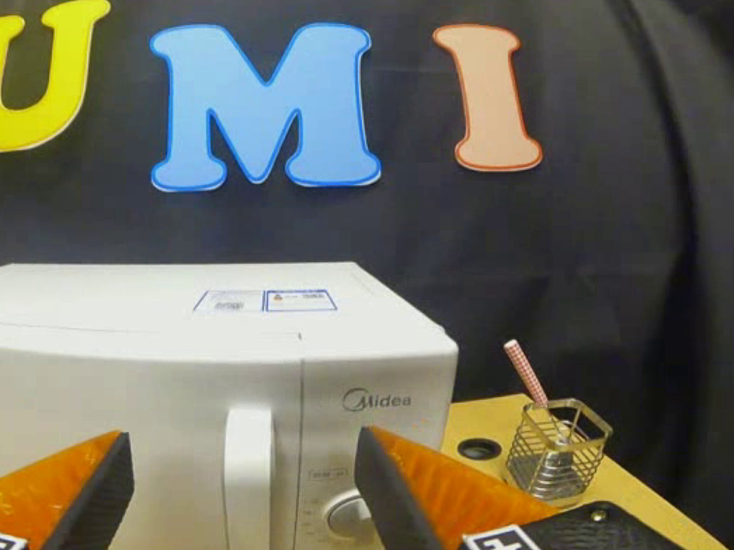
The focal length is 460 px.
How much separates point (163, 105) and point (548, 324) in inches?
27.34

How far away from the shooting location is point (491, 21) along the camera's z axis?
64.6 centimetres

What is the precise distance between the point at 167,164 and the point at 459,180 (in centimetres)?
42.3

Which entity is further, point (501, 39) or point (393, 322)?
point (501, 39)

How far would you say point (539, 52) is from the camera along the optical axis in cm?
65.6

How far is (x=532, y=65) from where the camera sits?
658mm

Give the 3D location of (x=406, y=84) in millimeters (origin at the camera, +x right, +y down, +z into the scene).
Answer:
(72, -318, 630)

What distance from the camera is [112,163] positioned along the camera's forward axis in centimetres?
57.1

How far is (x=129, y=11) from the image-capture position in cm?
54.2

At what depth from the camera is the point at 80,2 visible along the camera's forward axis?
1.711 ft

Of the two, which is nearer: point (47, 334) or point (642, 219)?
point (47, 334)

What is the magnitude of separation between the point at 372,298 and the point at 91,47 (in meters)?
0.643

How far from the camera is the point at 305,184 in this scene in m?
0.621

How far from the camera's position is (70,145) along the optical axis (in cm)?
55.4

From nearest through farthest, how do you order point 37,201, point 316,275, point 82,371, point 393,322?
1. point 82,371
2. point 393,322
3. point 316,275
4. point 37,201

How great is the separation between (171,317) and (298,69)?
0.521 meters

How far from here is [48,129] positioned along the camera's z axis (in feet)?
1.784

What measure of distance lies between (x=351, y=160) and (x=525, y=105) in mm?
311

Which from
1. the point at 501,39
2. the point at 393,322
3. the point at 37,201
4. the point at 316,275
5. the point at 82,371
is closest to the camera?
the point at 82,371

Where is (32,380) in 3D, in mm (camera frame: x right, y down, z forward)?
(-152, 60, 168)

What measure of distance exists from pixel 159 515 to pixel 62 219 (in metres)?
0.563

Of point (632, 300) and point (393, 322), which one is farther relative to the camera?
point (632, 300)

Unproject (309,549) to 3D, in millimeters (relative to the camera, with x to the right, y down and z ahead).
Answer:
(-21, 179, 217)
